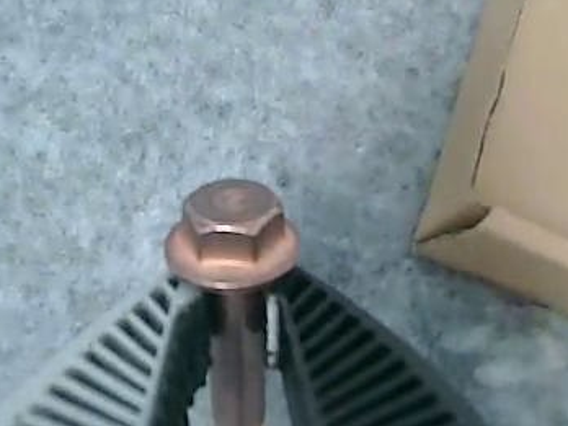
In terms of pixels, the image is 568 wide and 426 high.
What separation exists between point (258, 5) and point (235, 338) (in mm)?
112

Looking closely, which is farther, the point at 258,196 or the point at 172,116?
the point at 172,116

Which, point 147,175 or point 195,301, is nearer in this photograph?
point 195,301

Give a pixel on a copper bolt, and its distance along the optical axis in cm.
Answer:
[232, 239], 11.1 cm

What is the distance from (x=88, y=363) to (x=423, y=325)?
0.102 m

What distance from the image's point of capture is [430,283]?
18.5cm

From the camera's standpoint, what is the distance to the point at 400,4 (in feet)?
0.680

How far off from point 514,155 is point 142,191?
9.9 centimetres

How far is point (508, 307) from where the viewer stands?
0.611 ft

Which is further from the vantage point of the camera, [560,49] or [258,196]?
[560,49]

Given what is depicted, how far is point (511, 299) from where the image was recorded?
7.35 inches

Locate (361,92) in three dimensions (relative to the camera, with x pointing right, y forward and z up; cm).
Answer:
(2.1, 19.7, 3.3)

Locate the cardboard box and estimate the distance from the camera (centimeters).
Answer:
(545, 266), 15.8 centimeters

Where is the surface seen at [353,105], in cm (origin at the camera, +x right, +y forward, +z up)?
(1.9, 19.6, 2.9)

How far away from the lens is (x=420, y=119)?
0.198 m

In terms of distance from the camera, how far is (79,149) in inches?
7.12

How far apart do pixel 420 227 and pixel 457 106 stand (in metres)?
0.035

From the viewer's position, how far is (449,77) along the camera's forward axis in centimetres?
20.3

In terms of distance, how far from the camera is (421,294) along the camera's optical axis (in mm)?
184
